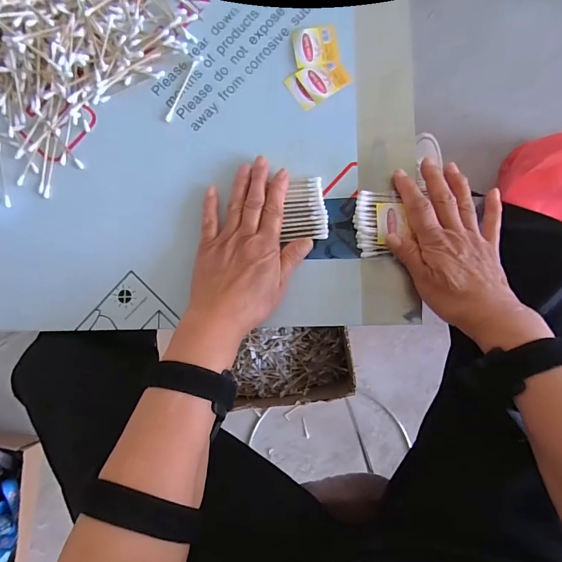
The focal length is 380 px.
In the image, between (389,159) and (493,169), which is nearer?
(389,159)

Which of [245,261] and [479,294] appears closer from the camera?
[479,294]

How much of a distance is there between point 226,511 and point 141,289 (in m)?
0.239

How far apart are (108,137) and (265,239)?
0.655ft

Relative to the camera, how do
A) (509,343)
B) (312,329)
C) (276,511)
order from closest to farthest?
(509,343)
(276,511)
(312,329)

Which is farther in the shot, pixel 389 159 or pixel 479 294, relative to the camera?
pixel 389 159

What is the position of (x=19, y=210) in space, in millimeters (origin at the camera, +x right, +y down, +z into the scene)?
(-274, -74, 399)

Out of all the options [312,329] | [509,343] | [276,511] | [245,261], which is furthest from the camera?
[312,329]

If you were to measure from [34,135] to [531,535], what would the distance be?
0.579 metres

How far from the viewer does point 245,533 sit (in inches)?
14.76

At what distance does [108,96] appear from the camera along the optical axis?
39.6 centimetres

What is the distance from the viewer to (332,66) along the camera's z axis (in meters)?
0.383

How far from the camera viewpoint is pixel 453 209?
350 mm

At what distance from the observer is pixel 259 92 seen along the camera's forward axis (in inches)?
15.37

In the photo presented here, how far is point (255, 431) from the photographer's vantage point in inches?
31.91

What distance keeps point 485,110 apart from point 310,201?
0.671 m

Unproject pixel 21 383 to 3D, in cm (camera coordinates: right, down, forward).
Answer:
(-25.9, 10.2, 38.1)

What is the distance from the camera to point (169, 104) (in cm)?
39.4

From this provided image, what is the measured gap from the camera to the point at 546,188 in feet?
2.141

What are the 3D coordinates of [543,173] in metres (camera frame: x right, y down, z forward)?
(0.454, -0.185, 0.658)

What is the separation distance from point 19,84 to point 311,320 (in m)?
0.379

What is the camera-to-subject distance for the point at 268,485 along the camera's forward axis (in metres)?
0.395

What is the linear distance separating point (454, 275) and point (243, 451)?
278mm
